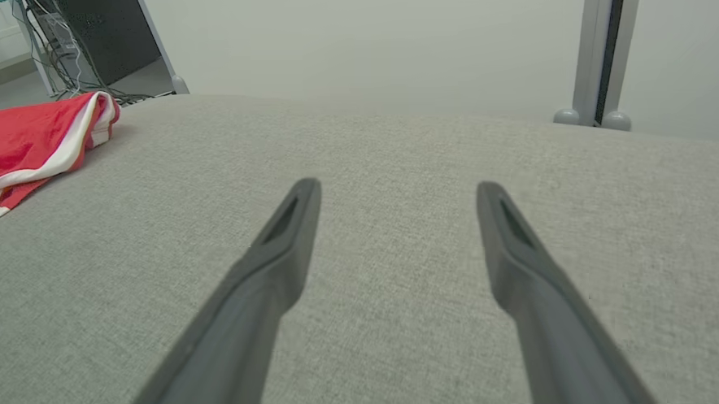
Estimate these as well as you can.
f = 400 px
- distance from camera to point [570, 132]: 31.8 cm.
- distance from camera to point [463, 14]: 56.6 cm.
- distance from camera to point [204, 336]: 6.8 cm.
